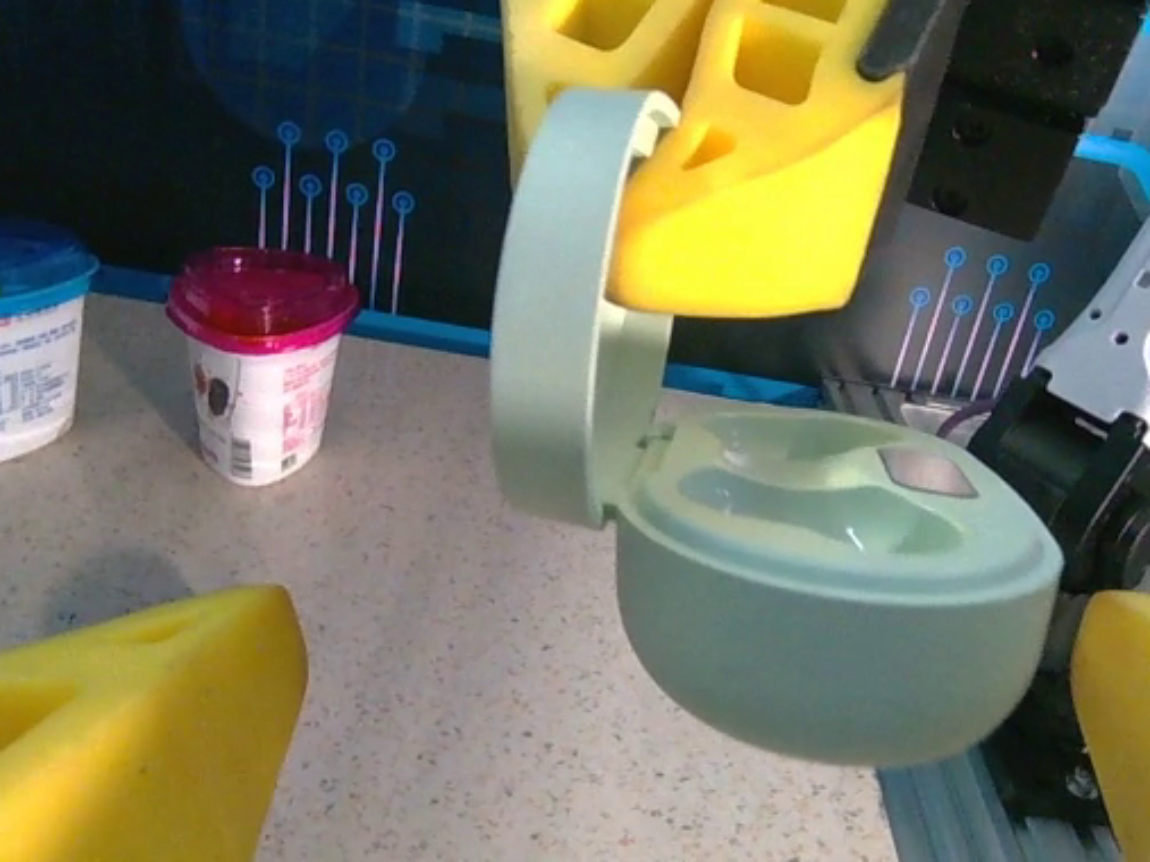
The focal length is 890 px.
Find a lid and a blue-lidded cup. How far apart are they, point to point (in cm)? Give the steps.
Lid: at (237, 296), depth ≈ 44.6 cm
Blue-lidded cup: at (21, 273), depth ≈ 43.1 cm
Offset in the image plane ≈ 10.1 cm
Depth offset = 44.6 - 43.1 = 1.5 cm
Distance = sqrt(offset in the image plane^2 + depth offset^2) = sqrt(10.1^2 + 1.5^2) = 10.2 cm
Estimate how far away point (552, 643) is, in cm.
41.7
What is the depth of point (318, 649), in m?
0.387
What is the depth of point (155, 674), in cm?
7.0
